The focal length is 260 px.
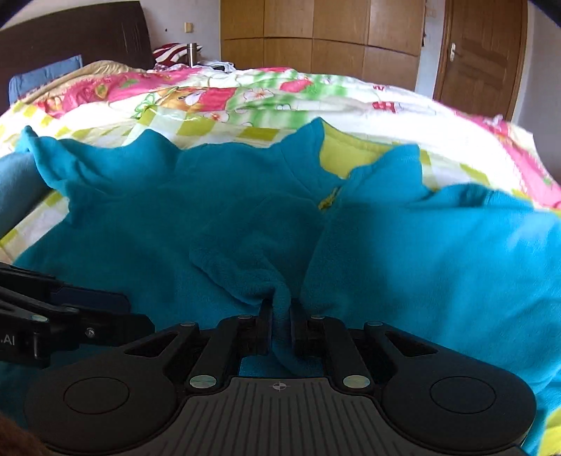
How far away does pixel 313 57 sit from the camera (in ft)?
5.39

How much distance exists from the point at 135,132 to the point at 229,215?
30.7 centimetres

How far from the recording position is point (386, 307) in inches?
5.16

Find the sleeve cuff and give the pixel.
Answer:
(277, 298)

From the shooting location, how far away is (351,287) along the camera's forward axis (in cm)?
13.8

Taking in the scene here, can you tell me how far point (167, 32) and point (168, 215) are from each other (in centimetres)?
184.3

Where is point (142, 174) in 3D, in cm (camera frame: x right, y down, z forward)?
(-16.4, -8.1, 27.2)

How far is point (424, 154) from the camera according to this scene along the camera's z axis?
31.0 centimetres

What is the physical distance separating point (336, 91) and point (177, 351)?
0.67 m

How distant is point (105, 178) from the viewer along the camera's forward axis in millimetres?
269

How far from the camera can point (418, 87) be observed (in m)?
1.89

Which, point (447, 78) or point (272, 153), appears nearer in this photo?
point (272, 153)

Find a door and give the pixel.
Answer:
[480,56]

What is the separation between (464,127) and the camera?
0.35m

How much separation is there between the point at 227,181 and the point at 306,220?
0.11m

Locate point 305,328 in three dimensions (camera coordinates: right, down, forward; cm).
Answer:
(0.9, 3.2, 9.4)

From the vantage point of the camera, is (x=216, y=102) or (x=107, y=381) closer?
(x=107, y=381)

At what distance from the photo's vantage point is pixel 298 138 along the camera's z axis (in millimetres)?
269

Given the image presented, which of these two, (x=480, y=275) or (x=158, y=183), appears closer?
(x=480, y=275)
